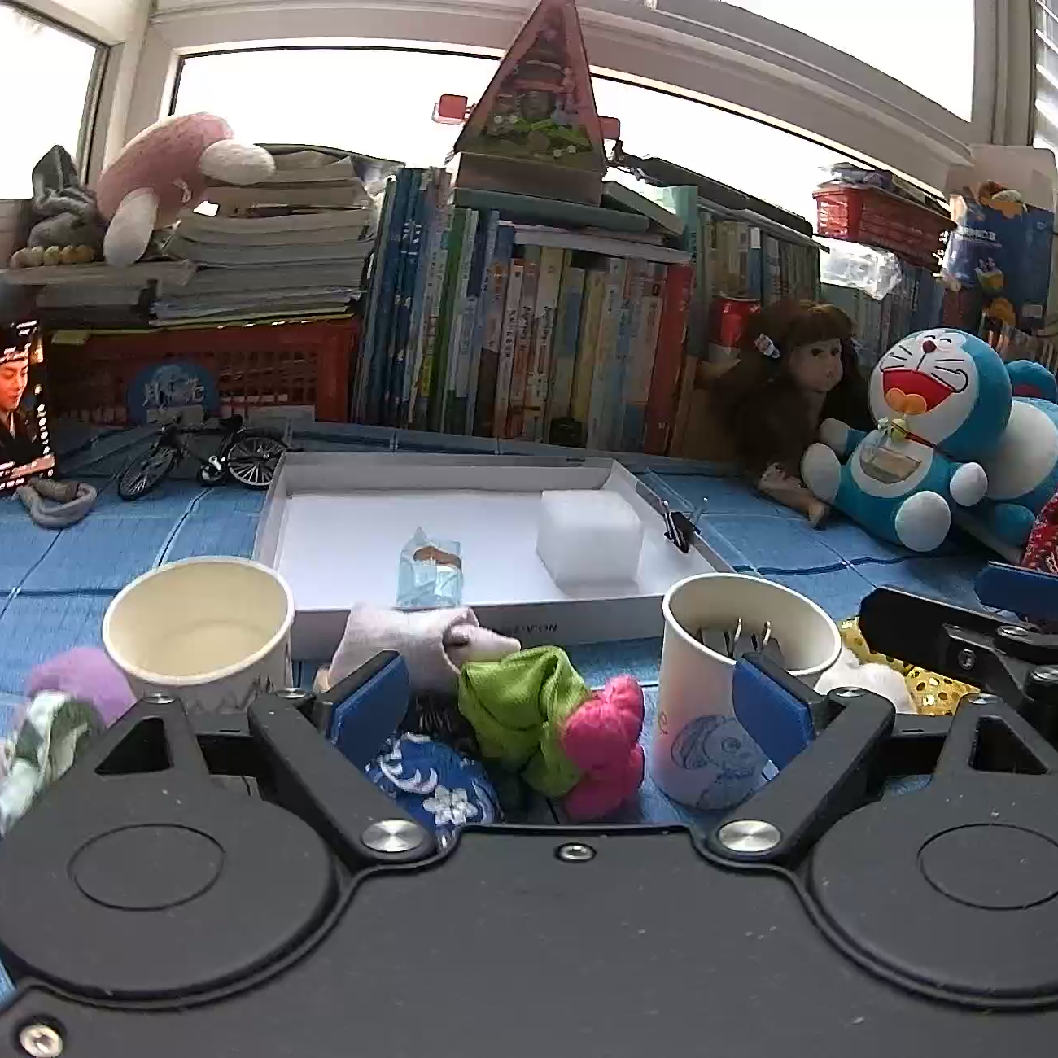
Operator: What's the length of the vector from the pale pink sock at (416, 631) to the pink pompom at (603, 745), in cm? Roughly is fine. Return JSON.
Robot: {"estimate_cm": 9}
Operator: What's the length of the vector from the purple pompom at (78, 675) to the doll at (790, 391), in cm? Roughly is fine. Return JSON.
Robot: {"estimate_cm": 68}
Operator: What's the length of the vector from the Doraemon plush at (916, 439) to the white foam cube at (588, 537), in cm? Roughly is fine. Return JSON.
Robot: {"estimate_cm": 38}
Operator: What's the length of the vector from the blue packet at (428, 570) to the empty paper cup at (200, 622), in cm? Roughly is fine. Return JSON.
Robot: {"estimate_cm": 18}
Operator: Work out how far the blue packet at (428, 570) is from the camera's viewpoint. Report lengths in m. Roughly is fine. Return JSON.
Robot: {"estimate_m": 0.38}
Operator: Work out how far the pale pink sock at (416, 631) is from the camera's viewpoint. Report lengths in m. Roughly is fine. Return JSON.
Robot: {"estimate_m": 0.25}
